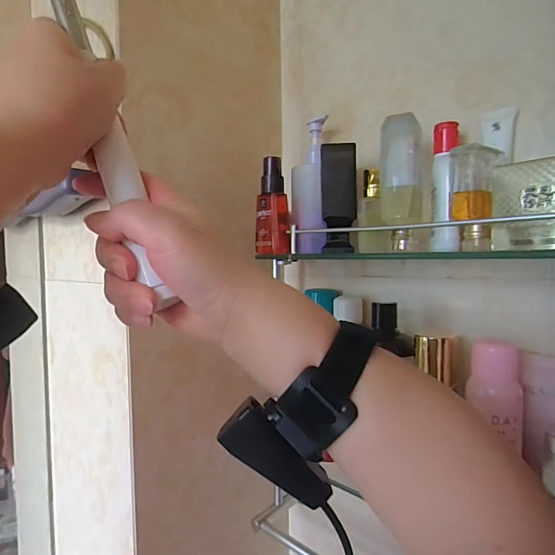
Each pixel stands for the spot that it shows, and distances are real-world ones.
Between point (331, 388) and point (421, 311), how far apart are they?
29.9 cm

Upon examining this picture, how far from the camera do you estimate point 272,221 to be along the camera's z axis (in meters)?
0.484

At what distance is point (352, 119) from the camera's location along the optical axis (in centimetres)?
51.6

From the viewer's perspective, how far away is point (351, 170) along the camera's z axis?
1.402ft

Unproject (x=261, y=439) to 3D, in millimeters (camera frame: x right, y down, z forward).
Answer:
(-9, 97, 240)

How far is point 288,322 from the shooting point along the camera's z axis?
0.210 meters

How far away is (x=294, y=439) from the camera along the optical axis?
225 mm

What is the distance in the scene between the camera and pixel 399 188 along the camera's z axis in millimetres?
381

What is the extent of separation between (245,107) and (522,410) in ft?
1.567

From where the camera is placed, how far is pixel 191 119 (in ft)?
1.591

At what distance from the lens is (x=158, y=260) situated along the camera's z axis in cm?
21.1

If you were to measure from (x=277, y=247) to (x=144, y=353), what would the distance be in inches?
7.64

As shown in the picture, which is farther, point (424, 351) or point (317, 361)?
point (424, 351)

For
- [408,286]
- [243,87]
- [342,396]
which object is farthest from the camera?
[243,87]

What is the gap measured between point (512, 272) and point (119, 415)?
0.451 meters

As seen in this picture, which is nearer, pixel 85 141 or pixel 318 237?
pixel 85 141

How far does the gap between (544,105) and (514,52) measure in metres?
0.060

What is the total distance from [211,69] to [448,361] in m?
0.438

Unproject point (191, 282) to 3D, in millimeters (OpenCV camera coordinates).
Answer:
(-46, 3, 214)

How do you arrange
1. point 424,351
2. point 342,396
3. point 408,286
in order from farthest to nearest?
point 408,286
point 424,351
point 342,396

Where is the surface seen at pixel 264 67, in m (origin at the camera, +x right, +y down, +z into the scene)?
(-0.018, -0.301, 0.575)

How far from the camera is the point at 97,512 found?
0.503 meters

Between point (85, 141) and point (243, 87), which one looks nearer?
point (85, 141)
